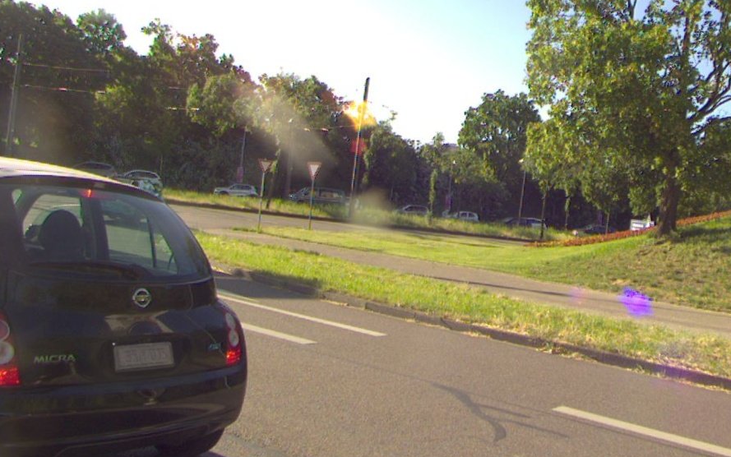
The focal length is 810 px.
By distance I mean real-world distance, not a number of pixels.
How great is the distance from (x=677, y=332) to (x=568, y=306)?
10.8 ft

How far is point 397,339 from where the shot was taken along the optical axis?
10099mm

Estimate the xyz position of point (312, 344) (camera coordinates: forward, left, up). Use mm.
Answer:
(9070, 555, -1230)

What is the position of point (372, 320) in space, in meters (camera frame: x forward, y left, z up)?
(11.57, -0.13, -1.27)

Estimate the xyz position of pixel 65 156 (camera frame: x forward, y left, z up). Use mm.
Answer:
(72418, 25124, 5854)

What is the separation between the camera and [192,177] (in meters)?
75.9

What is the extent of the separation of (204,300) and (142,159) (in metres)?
72.9

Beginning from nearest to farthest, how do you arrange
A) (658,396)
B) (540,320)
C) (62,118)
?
1. (658,396)
2. (540,320)
3. (62,118)

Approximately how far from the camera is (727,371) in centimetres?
932

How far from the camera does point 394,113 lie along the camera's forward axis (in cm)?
6307

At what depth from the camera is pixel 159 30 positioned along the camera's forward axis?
256 ft

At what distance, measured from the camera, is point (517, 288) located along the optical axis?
61.1ft

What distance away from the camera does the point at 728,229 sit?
22.6 meters

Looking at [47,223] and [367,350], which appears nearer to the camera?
[47,223]

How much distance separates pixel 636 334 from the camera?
35.9ft

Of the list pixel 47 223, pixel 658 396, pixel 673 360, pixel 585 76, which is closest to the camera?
pixel 47 223

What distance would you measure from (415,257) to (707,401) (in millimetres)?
19058

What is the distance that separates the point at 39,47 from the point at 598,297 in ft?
196

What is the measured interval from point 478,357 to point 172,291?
19.0 feet

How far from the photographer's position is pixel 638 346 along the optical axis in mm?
10288

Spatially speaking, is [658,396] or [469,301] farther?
[469,301]

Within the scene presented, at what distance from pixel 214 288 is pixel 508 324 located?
753cm

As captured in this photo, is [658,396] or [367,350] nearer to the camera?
[658,396]
